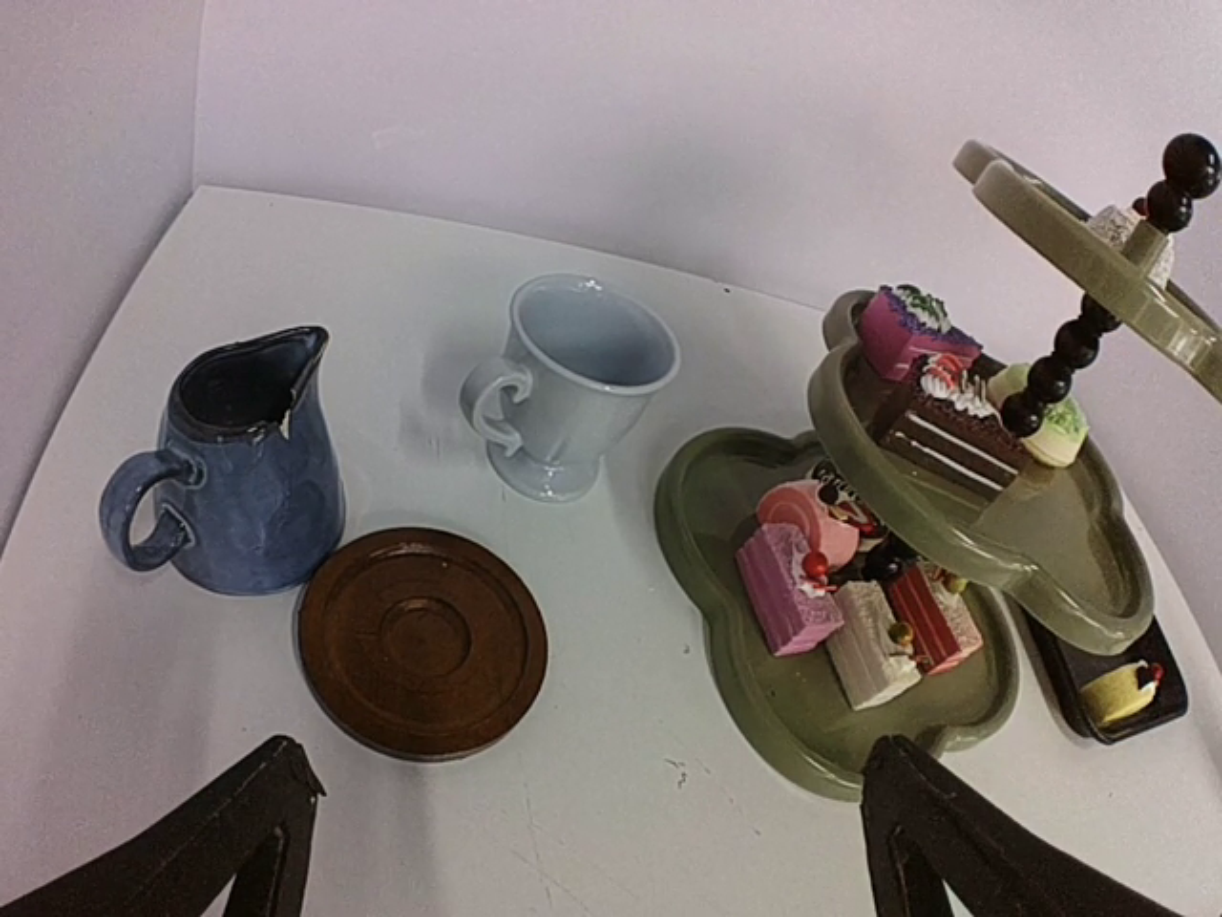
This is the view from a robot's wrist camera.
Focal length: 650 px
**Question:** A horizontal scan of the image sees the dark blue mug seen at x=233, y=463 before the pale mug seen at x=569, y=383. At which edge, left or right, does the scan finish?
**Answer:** Right

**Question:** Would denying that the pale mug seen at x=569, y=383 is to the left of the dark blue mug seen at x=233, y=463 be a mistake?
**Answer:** No

